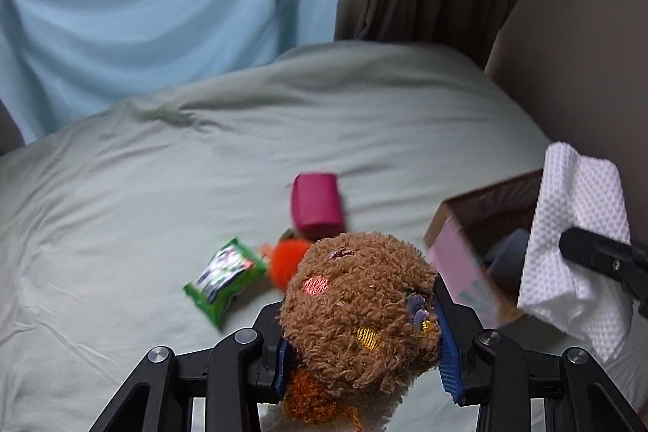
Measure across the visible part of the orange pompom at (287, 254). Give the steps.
Physical size ≈ 6.4 cm
Edges: (272, 282), (297, 237)
Size in pixels = √((297 - 272)² + (282 - 237)²) = 51 px
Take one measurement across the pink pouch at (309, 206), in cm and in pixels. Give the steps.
Physical size ≈ 7.2 cm
Edges: (291, 210), (340, 200)
Size in pixels = √((340 - 291)² + (210 - 200)²) = 50 px
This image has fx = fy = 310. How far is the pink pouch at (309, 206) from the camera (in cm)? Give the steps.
Distance = focal length × physical size / size in pixels = 310 × 7.2 / 50 = 44.6 cm
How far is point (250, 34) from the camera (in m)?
0.80
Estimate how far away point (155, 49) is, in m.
0.66
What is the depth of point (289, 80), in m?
0.59
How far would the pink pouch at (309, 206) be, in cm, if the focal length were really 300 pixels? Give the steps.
Distance = focal length × physical size / size in pixels = 300 × 7.2 / 50 = 43.2 cm
